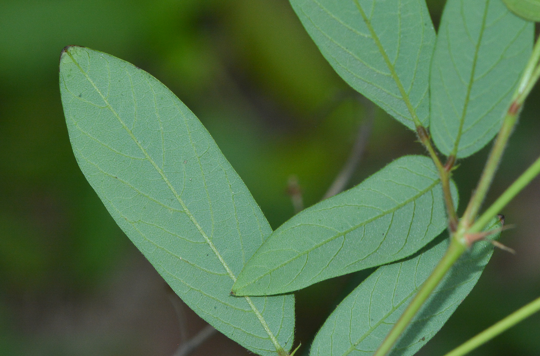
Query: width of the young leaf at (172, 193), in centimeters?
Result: 1.7
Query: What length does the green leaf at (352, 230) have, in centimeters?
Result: 3.2
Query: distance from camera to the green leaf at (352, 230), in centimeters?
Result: 8.2
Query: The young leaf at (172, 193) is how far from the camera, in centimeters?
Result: 8.5
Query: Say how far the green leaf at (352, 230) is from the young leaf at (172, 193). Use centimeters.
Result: 2.5
